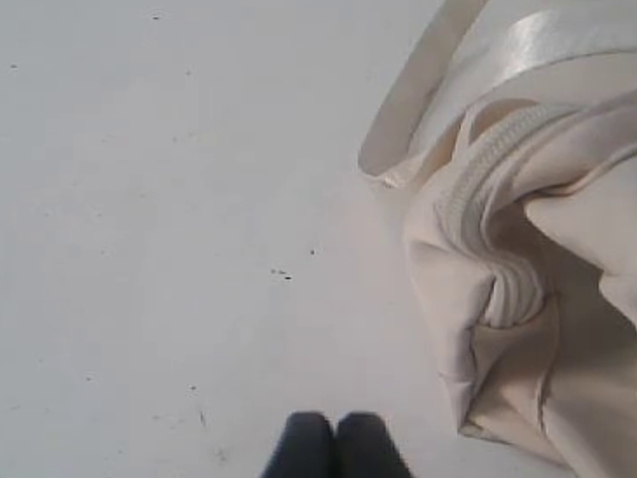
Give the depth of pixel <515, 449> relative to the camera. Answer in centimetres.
Roughly 24.4 centimetres.
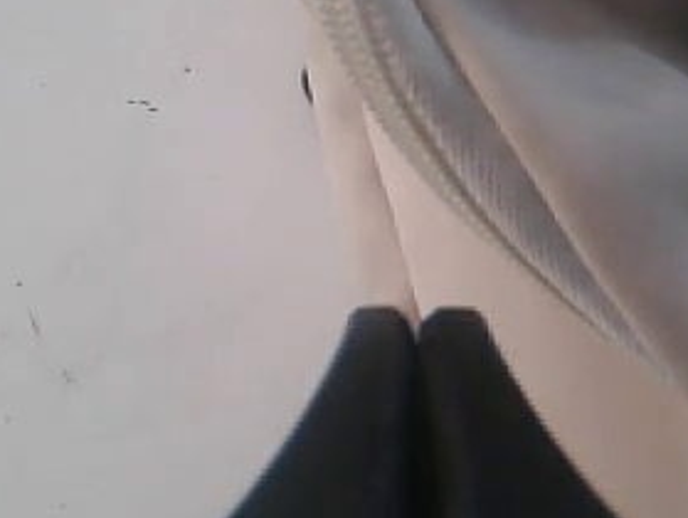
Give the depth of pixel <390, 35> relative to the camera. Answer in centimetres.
Roughly 13.5 centimetres.
